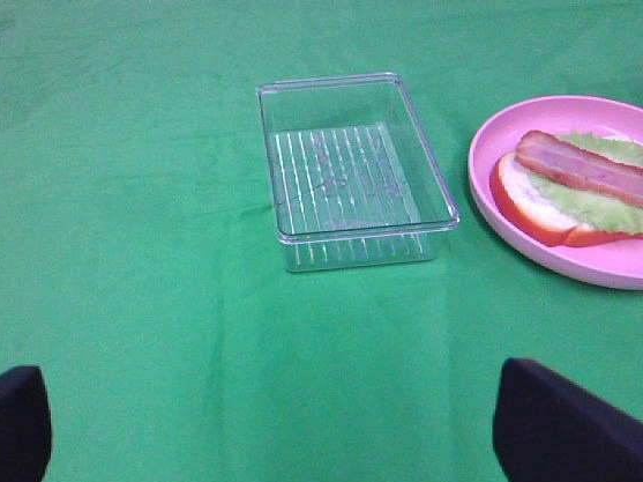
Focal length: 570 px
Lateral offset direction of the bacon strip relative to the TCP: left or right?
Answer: right
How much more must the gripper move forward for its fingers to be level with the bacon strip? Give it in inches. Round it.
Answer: roughly 14 in
